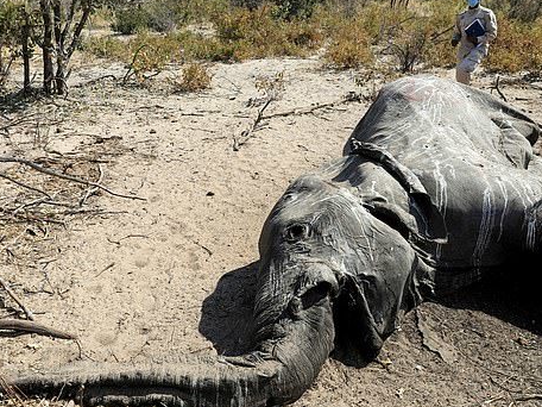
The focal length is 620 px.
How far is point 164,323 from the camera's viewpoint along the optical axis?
3409 mm

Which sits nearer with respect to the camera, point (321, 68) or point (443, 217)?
point (443, 217)

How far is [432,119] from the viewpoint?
4.07 m

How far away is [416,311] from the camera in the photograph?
137 inches

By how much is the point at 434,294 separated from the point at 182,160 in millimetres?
2996

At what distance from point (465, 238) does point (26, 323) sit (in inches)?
97.0

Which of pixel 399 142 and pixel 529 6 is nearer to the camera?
pixel 399 142

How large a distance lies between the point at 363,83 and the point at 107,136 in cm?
392

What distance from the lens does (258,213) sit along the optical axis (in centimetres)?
473

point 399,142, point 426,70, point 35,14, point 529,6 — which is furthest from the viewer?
point 529,6

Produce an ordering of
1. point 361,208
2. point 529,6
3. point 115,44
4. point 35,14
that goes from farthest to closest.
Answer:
point 529,6, point 115,44, point 35,14, point 361,208

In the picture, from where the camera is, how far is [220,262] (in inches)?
159

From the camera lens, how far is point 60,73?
8517mm

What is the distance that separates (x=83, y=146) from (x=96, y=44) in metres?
6.48

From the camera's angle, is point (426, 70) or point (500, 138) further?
point (426, 70)

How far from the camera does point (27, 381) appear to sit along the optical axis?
2557mm

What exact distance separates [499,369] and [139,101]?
20.2 ft

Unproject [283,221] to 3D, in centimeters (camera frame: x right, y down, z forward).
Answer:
(6, 9, 310)

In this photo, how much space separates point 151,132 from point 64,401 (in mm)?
4382

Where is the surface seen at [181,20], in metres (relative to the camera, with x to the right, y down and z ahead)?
(-2.40, -4.87, 16.36)

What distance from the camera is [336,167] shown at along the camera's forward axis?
12.3 feet

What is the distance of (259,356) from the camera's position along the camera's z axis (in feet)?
8.56

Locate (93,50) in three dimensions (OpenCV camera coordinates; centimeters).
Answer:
(-344, -296, 1178)
